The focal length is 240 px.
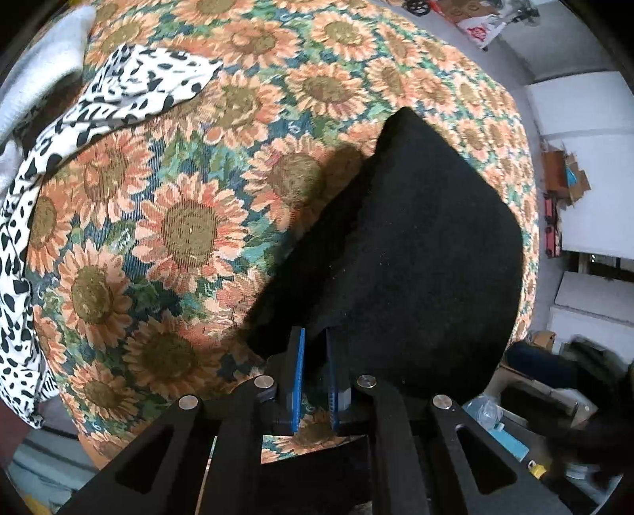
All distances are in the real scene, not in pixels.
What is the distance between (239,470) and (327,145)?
0.210 meters

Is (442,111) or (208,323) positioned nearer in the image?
(208,323)

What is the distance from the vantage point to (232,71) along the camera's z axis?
147 mm

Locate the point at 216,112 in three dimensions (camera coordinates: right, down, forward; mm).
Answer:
(-76, -120, 149)

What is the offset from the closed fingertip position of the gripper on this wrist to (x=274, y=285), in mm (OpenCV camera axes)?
(-30, -22, 47)

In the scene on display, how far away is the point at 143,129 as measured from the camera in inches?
5.12

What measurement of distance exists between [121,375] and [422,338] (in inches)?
9.97

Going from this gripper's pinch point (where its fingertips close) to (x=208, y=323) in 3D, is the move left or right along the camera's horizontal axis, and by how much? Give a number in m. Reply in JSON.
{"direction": "left", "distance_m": 0.078}

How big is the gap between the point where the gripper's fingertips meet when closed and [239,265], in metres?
0.076

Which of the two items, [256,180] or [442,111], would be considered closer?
[256,180]

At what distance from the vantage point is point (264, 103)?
16.1 cm

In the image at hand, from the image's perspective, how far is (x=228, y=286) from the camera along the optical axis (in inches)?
6.58

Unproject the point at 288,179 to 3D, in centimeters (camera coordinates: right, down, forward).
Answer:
(-2.0, -6.8, 17.6)

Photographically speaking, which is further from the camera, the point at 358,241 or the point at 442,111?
the point at 442,111

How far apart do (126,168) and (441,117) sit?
0.347 m

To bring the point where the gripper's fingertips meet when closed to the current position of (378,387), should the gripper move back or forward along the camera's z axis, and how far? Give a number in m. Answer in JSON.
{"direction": "back", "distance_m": 0.052}

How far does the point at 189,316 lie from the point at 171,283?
27 millimetres

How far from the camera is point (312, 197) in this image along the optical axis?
184 millimetres

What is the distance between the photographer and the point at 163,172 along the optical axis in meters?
0.141

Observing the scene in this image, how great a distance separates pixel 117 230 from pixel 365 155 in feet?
0.694

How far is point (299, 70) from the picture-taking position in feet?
0.549

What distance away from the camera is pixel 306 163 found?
18.0 centimetres

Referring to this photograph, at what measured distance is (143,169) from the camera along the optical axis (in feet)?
0.443

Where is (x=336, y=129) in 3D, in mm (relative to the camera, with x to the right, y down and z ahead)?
(18, -120, 186)

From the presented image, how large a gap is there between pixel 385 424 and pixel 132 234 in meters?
0.185
